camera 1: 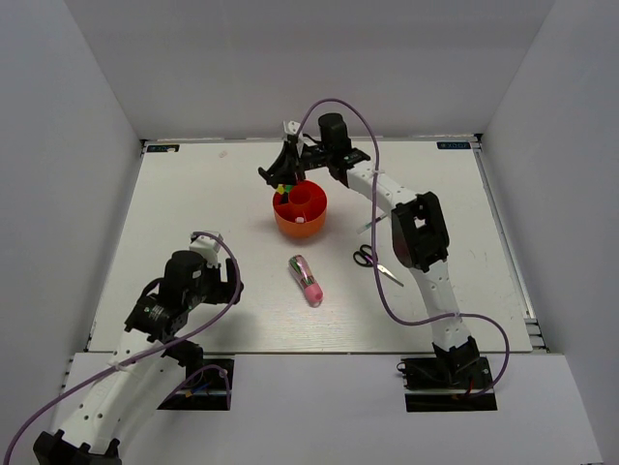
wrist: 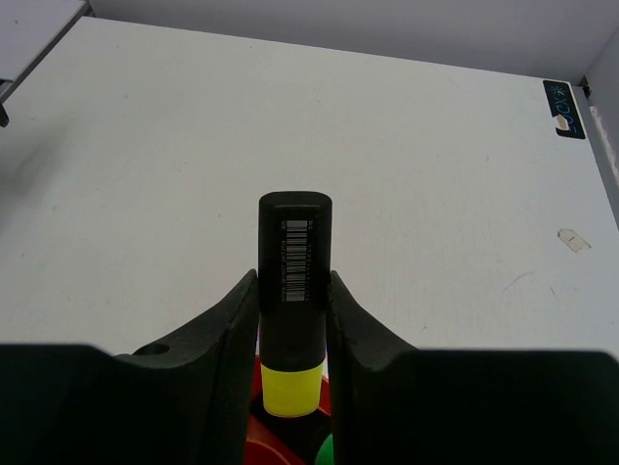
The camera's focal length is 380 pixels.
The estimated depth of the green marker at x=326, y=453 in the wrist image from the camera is 19.4 centimetres.
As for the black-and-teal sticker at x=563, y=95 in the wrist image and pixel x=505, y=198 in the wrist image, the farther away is the black-and-teal sticker at x=563, y=95 in the wrist image.
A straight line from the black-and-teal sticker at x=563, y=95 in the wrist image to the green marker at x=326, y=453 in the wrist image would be 54.7 centimetres long.
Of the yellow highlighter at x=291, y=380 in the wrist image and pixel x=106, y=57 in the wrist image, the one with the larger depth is pixel x=106, y=57 in the wrist image.
